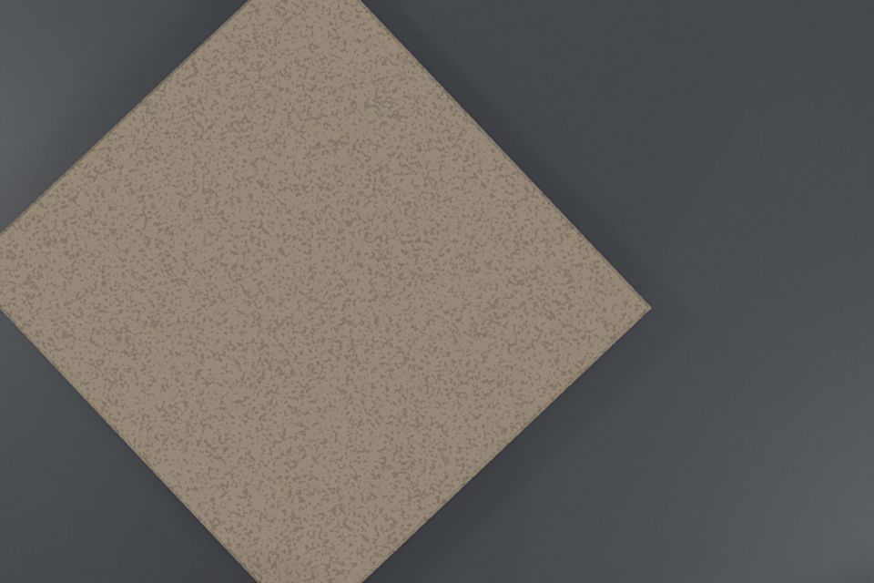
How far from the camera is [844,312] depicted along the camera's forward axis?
33.9cm

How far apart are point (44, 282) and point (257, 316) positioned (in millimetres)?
49

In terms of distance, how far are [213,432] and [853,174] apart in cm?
16.6

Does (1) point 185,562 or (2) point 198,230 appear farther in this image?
(1) point 185,562

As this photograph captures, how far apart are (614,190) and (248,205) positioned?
0.292ft

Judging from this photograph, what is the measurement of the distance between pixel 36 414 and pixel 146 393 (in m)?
0.039

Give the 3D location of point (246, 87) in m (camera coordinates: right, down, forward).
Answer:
(-0.044, -0.046, 0.317)

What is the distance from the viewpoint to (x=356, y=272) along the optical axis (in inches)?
12.45

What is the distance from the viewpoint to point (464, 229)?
31.7cm

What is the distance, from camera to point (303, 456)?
31.6 cm

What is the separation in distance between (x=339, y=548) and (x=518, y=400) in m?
0.053

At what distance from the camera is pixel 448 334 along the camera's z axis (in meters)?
0.316

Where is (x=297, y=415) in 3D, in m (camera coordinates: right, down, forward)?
(-0.032, 0.028, 0.316)

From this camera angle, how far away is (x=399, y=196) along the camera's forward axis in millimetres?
317

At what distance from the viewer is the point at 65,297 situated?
316mm

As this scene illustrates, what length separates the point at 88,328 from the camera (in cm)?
31.6

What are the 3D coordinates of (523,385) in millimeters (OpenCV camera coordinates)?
(20, 21, 316)

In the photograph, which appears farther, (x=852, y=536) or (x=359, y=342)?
(x=852, y=536)

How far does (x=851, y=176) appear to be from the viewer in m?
0.339

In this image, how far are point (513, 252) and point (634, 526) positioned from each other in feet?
0.248

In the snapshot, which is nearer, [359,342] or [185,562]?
[359,342]
